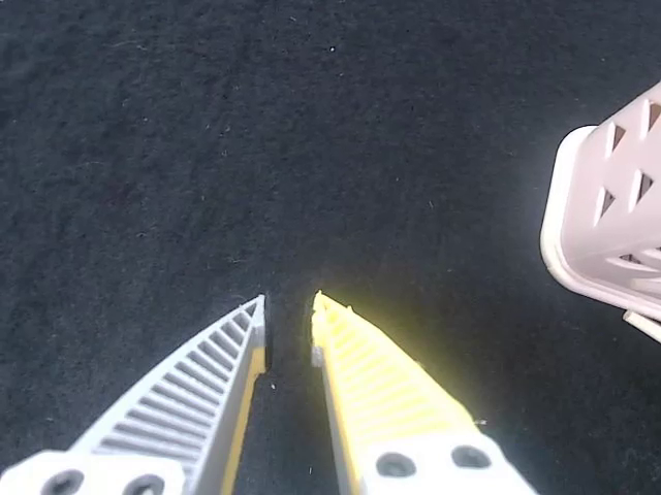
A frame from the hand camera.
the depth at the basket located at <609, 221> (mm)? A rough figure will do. about 157 mm
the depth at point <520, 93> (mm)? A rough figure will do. about 205 mm
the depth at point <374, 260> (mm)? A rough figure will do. about 177 mm
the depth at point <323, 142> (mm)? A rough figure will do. about 185 mm
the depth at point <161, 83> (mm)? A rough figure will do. about 180 mm
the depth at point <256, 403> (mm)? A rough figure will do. about 160 mm
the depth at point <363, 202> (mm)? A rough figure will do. about 182 mm
